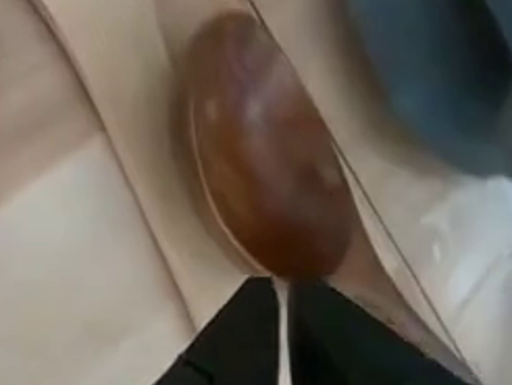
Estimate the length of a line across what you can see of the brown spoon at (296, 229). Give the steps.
True size ≈ 3.0 cm
Edge pixels: (242, 261), (352, 197)
Size in pixels = √((352 − 242)² + (261 − 197)²) = 127 px
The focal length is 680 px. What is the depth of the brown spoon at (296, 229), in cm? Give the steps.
Depth = focal length × true size ÷ size in pixels = 680 × 3.0 ÷ 127 = 16.1 cm
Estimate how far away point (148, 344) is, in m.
0.16
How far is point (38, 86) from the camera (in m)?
0.15
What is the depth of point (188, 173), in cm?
16.5
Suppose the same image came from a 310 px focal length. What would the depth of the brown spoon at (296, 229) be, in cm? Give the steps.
Depth = focal length × true size ÷ size in pixels = 310 × 3.0 ÷ 127 = 7.3 cm
